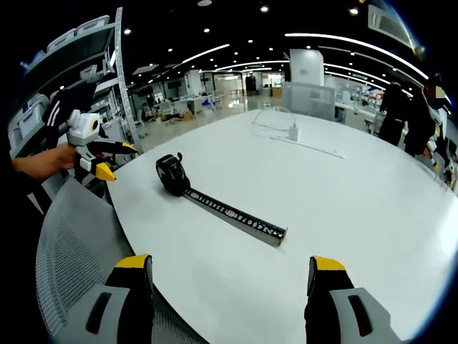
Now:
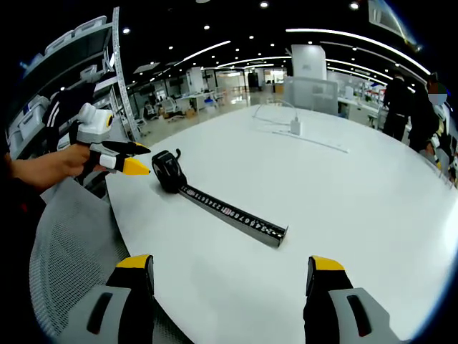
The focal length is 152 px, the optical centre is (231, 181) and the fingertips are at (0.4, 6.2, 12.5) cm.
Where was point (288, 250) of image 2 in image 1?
[288, 250]
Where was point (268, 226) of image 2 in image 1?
[269, 227]
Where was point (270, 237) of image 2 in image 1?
[271, 237]
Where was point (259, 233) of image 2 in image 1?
[261, 234]
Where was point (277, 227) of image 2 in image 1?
[277, 228]
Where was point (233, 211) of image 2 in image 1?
[236, 213]
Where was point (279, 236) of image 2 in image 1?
[280, 236]
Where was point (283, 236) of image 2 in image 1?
[284, 236]
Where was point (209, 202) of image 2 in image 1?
[213, 205]
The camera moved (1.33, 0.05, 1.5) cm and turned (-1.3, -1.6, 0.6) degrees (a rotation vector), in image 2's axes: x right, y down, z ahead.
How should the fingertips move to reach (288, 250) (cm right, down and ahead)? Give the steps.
Match in image 1: (288, 250)
Lens distortion: too large to triangulate
Depth ≈ 19.0 cm
Right of the camera ≈ 8.1 cm
Down from the camera ≈ 9.8 cm
Offset = (right, down, depth) − fingertips = (8.1, 9.8, 19.0) − (0.4, 6.2, 12.5) = (7.7, 3.6, 6.5) cm
If I closed now, would that point be between the fingertips? no
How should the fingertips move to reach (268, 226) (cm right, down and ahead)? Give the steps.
Match in image 1: (269, 227)
Lens distortion: small
With the camera's turn undone = (269, 227) rotated by (1.3, 1.6, -0.6) degrees = (274, 223)
Disparity in x = 274 − 268 = 6 px, too small to triangulate
Depth ≈ 21.4 cm
Right of the camera ≈ 5.4 cm
Down from the camera ≈ 6.7 cm
Offset = (right, down, depth) − fingertips = (5.4, 6.7, 21.4) − (0.4, 6.2, 12.5) = (5.0, 0.5, 8.9) cm
If I closed now, would that point be between the fingertips? no
